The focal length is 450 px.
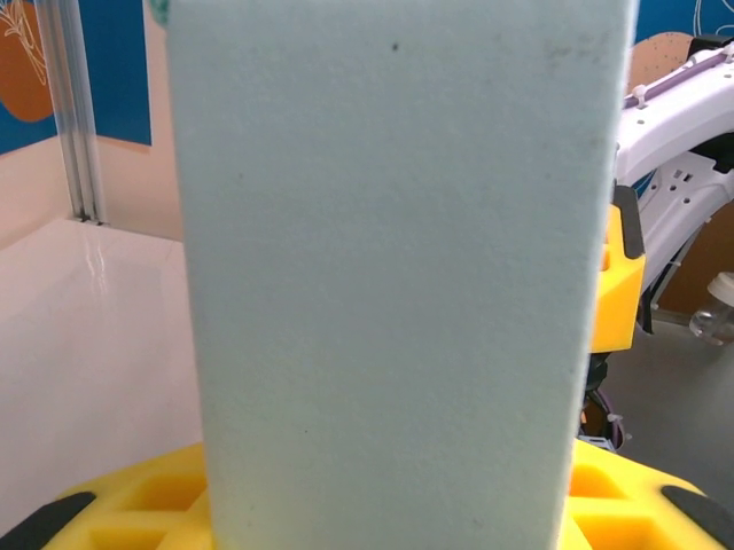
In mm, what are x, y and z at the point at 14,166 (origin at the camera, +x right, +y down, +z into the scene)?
(-520, -159, 657)

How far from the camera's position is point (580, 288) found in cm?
4.3

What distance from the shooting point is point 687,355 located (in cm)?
72.8

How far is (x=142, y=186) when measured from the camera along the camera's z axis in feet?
2.634

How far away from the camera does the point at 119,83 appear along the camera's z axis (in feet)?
2.364

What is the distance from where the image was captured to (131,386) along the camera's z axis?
0.485 m

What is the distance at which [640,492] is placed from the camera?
2.43 inches

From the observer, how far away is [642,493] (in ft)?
0.201

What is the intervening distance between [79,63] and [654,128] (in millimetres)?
795

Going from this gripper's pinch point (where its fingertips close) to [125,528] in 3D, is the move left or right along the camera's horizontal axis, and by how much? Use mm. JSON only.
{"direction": "left", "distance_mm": 32}

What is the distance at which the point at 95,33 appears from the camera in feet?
2.256

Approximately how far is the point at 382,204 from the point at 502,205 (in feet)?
0.037

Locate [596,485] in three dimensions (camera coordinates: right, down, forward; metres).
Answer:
(0.033, 0.030, 0.064)

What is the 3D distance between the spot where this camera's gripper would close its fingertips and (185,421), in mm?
429

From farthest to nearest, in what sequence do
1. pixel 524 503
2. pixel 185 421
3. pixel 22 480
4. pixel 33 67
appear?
pixel 33 67
pixel 185 421
pixel 22 480
pixel 524 503

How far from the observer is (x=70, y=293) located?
23.47 inches

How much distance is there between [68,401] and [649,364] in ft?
2.545

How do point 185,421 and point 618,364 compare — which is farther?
point 618,364

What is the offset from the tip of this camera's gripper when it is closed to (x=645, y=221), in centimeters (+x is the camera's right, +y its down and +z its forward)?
(27.1, -8.7, 34.5)

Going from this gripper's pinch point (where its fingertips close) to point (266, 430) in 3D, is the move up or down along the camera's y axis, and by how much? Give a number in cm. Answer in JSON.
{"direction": "up", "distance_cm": 1.8}

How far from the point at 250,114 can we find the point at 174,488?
54mm

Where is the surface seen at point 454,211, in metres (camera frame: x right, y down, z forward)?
(0.008, -0.006, 0.042)

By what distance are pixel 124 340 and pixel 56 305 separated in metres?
0.117

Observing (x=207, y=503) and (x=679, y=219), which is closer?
(x=207, y=503)

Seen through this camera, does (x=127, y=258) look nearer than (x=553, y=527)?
No

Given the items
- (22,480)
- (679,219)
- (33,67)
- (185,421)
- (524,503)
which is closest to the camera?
(524,503)
